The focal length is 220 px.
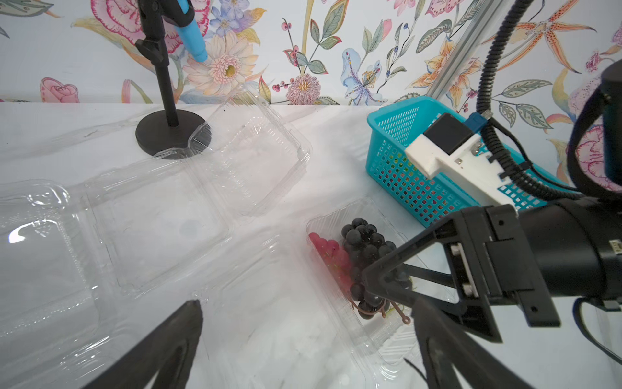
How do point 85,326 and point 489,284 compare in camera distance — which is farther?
point 85,326

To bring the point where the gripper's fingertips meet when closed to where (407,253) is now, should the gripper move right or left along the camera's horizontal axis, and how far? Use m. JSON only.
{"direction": "right", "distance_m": 0.070}

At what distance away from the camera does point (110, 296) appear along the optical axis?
22.1 centimetres

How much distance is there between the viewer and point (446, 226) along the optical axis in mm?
140

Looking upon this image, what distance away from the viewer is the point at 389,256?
0.525 feet

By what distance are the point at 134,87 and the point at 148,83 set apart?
2.4 cm

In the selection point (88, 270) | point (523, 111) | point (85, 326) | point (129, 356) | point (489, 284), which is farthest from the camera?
point (523, 111)

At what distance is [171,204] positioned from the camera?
0.981ft

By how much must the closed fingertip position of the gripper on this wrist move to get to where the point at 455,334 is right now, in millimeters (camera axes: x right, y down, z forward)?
(49, -6, -23)

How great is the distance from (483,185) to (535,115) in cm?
57.0

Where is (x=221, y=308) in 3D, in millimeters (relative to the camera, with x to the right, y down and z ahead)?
(-95, 122, 239)

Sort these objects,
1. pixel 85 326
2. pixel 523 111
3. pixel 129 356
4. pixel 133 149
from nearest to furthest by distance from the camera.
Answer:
pixel 129 356, pixel 85 326, pixel 133 149, pixel 523 111

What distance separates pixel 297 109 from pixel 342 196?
261 mm

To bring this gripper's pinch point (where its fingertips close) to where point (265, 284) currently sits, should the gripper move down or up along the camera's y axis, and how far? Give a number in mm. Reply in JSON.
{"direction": "down", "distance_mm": 58}

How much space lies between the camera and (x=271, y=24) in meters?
0.411

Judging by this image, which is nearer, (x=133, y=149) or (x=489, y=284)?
(x=489, y=284)

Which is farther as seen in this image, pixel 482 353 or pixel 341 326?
pixel 341 326

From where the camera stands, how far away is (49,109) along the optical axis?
1.142 feet

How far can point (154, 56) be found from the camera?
0.262 metres

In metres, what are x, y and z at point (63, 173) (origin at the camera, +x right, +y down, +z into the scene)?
(-0.326, -0.020, 0.289)

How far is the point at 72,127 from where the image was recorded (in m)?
0.338

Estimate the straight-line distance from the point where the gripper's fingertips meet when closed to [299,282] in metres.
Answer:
0.192

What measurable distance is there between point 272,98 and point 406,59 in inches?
15.20

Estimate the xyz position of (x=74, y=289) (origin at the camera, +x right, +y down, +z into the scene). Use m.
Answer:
(-0.234, 0.094, 0.218)

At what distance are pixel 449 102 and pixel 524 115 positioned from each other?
7.85 inches

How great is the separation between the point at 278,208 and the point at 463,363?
0.290 m

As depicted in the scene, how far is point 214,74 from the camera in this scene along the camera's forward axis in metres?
0.433
